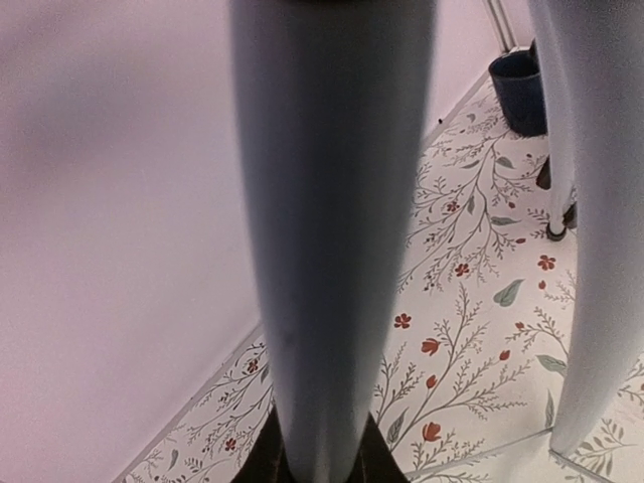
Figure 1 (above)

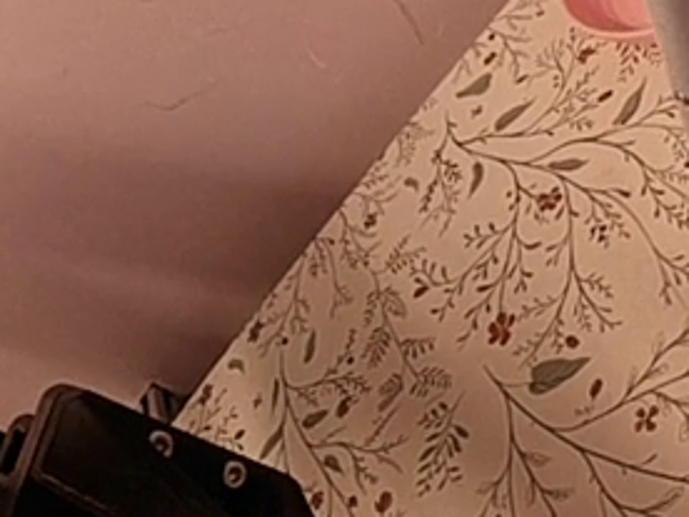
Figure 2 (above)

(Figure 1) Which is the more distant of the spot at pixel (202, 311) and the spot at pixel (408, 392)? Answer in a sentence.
The spot at pixel (202, 311) is deeper.
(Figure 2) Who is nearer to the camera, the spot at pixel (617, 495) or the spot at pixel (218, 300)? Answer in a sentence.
The spot at pixel (617, 495) is closer to the camera.
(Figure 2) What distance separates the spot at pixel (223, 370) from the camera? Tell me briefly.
Estimated at 63.0cm.
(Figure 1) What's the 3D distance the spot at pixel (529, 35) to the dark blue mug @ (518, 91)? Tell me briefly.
Around 38.7cm.
